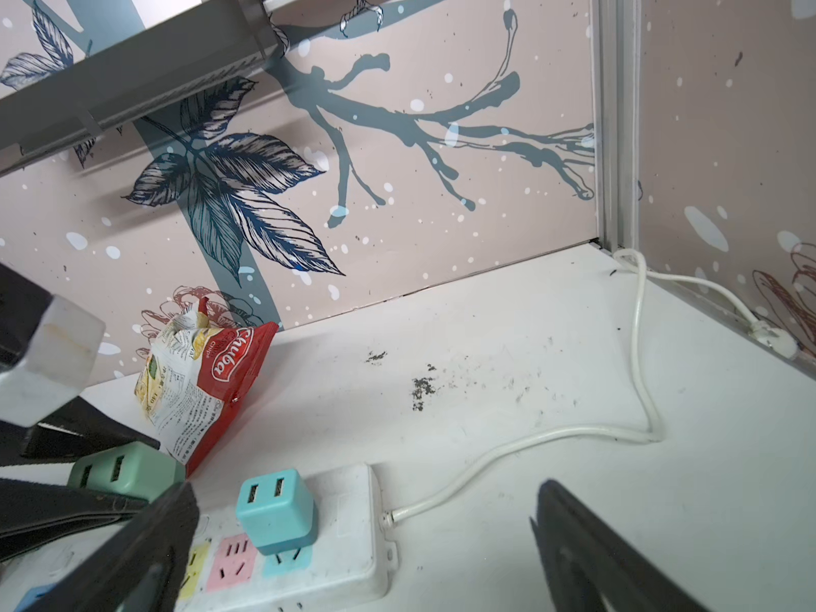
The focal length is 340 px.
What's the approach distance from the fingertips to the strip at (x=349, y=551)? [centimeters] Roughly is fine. 7 centimeters.
